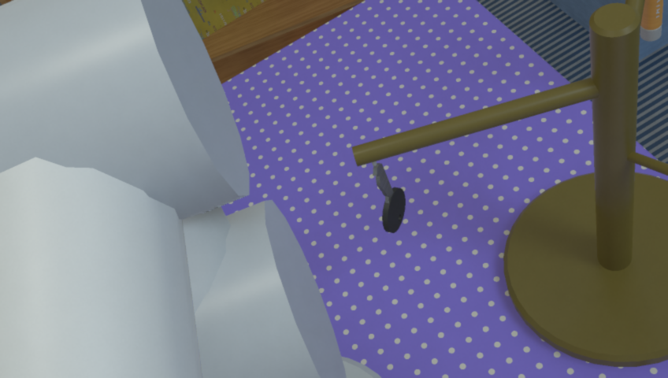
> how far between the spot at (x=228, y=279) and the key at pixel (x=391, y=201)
approx. 14.1 centimetres
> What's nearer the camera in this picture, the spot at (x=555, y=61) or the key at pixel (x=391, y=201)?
the key at pixel (x=391, y=201)
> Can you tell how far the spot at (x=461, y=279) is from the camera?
approx. 54.7 centimetres
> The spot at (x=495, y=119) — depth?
approx. 38.0 centimetres
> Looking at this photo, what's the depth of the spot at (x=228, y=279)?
approx. 30.4 centimetres
